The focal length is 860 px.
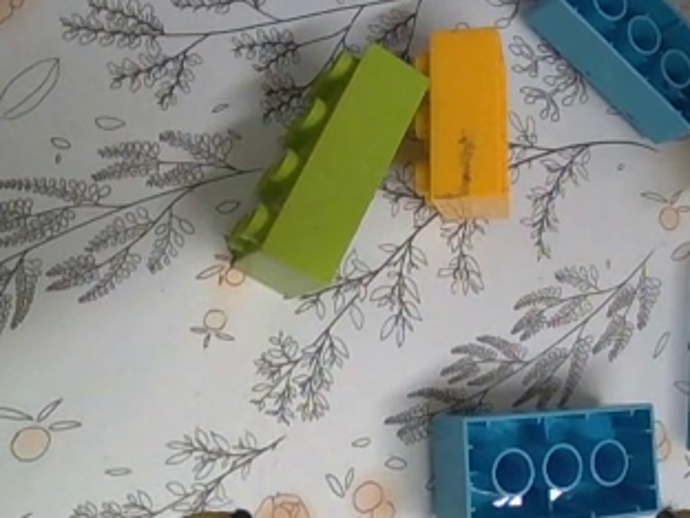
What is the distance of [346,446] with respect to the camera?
240mm

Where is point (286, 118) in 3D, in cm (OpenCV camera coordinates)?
(-1.6, -4.0, 24.6)

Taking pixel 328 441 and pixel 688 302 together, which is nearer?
pixel 328 441

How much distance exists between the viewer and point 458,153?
229mm

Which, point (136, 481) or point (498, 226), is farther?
point (498, 226)

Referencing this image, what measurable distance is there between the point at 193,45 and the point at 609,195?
141mm

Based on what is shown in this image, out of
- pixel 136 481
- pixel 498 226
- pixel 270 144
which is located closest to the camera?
pixel 136 481

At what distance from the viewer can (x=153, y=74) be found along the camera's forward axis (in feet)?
0.772

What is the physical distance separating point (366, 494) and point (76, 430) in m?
0.078

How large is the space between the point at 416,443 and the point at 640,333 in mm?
88

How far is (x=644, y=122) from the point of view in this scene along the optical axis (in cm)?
27.8

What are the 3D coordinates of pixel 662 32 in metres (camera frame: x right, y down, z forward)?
(0.106, -0.076, 0.277)

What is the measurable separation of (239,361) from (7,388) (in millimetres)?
56

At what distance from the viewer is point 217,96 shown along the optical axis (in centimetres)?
24.0

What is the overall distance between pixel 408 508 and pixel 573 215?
10.6 centimetres

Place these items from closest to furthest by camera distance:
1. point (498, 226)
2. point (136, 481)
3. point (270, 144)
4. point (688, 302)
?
point (136, 481) → point (270, 144) → point (498, 226) → point (688, 302)

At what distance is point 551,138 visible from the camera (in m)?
0.276

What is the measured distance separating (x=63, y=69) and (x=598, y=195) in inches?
6.55

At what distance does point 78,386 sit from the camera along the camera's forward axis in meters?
0.219

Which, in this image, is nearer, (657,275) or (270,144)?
(270,144)

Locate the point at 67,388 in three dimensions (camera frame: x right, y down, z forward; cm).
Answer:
(-6.7, 3.1, 21.8)

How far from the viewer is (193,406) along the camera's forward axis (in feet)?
0.747

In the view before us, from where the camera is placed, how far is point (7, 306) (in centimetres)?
21.6
